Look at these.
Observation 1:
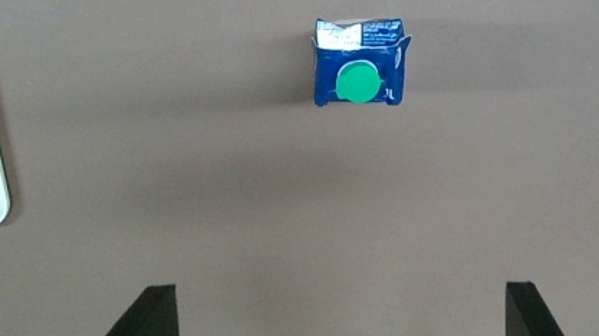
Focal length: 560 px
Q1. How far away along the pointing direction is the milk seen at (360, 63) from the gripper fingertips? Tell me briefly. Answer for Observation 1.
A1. Roughly 26.4 cm ahead of the tips.

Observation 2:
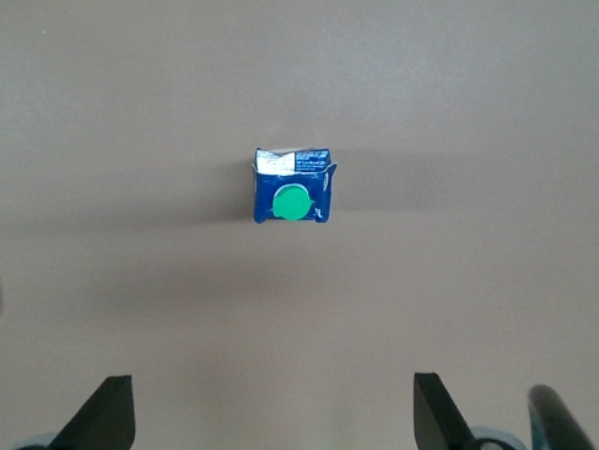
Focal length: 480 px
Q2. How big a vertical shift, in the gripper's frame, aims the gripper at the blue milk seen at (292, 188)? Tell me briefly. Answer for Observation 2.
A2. 4.7 cm up.

